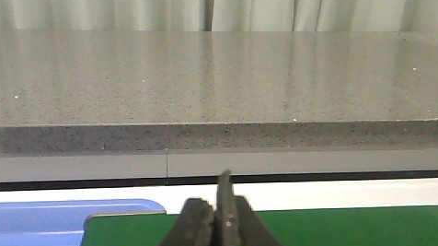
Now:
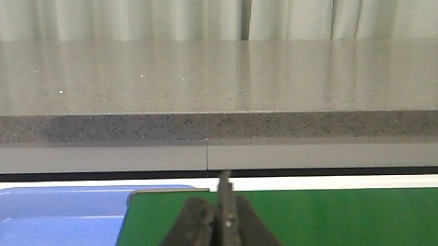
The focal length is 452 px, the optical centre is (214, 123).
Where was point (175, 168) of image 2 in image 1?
[135, 176]
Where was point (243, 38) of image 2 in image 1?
[206, 28]
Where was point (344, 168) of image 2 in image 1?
[299, 174]
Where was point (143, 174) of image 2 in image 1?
[102, 182]
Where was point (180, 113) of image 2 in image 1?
[140, 124]
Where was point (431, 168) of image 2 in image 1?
[379, 173]
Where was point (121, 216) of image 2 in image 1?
[79, 231]
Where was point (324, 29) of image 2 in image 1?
[286, 23]
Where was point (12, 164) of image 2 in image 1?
out of view
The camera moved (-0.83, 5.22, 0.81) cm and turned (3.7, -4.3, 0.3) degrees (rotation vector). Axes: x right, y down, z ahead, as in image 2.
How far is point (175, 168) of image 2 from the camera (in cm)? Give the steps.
Same point in image 1: (135, 176)
Lens distortion: small
With the camera's turn undone = (135, 176) rotated by (-3.7, 4.3, -0.3) degrees = (169, 205)
Disparity in y = 205 − 168 = 37 px
Pixels from centre = 205 − 123 = 82 px
Depth = (focal length × move down − pixels from centre × move ahead) / disparity = (452 × 5.22 − 82 × 0.81) / 37 = (2359.44 − 66.42) / 37 = 2293.02 / 37 = 62.0 cm
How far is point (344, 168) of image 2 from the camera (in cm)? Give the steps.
Same point in image 1: (299, 174)
Lens distortion: small
With the camera's turn undone = (299, 174) rotated by (-3.7, 4.3, -0.3) degrees = (336, 204)
Disparity in y = 204 − 168 = 36 px
Pixels from centre = 204 − 123 = 81 px
Depth = (focal length × move down − pixels from centre × move ahead) / disparity = (452 × 5.22 − 81 × 0.81) / 36 = (2359.44 − 65.61) / 36 = 2293.83 / 36 = 63.7 cm
